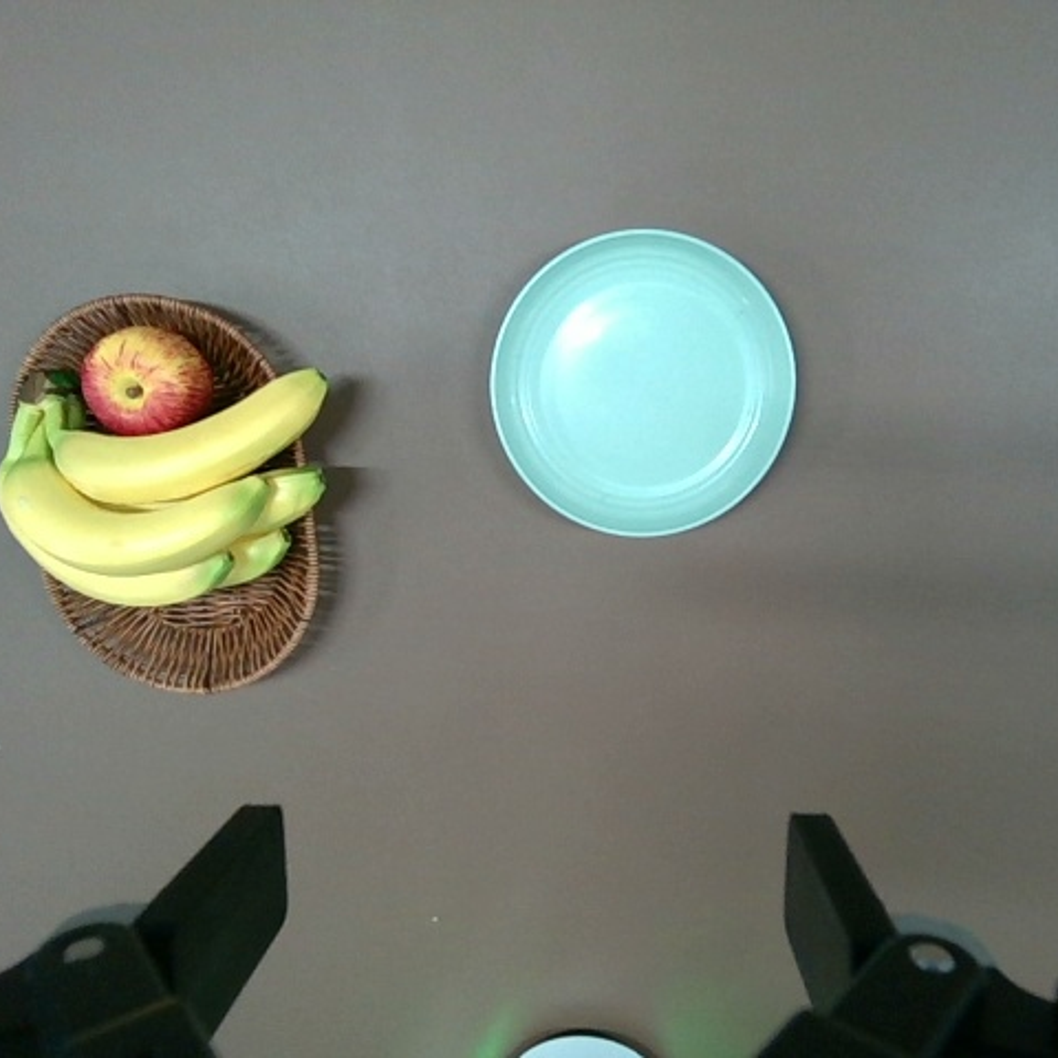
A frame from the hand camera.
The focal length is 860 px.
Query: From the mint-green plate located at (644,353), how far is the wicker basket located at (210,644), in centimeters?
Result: Estimated: 38.1 centimeters.
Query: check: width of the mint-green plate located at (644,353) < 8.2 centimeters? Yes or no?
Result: No.
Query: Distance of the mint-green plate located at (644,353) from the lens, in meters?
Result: It's about 0.574 meters away.
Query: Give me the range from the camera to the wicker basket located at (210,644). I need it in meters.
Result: I'd estimate 0.630 meters.
